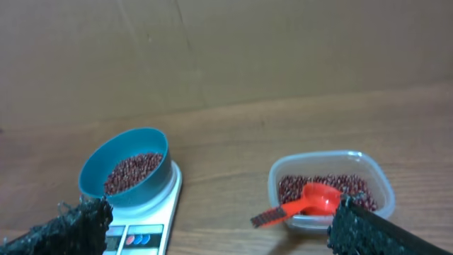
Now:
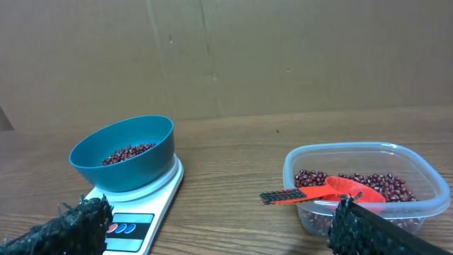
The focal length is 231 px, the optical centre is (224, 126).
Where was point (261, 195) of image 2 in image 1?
[252, 219]
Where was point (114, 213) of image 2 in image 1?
[128, 225]
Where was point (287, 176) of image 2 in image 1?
[271, 191]
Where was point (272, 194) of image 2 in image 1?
[260, 217]
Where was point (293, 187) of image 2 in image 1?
[276, 204]
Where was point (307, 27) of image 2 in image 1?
[286, 20]
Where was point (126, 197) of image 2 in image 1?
[136, 212]
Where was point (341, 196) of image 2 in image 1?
[315, 208]
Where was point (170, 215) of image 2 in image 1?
[177, 220]
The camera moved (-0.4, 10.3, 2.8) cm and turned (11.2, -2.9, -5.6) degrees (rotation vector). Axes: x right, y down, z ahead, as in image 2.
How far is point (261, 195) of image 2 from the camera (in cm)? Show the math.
In image 1: (252, 219)
Lens distortion: small
With the camera's turn undone = (252, 219) rotated by (-11.2, 2.9, 5.6) degrees = (255, 281)
Shift in y = 281 - 195 = 86 px
Pixels from centre = 281 - 126 = 155 px
Depth = (focal length * move down - pixels from centre * move ahead) / shift = (231 * 10.3 - 155 * 2.8) / 86 = (2379.3 - 434) / 86 = 1945.3 / 86 = 22.6 cm
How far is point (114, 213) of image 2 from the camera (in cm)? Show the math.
In image 1: (128, 225)
Lens distortion: small
With the camera's turn undone = (128, 225) rotated by (-11.2, 2.9, 5.6) degrees = (120, 270)
Shift in y = 270 - 213 = 57 px
Pixels from centre = 270 - 126 = 144 px
Depth = (focal length * move down - pixels from centre * move ahead) / shift = (231 * 10.3 - 144 * 2.8) / 57 = (2379.3 - 403.2) / 57 = 1976.1 / 57 = 34.7 cm
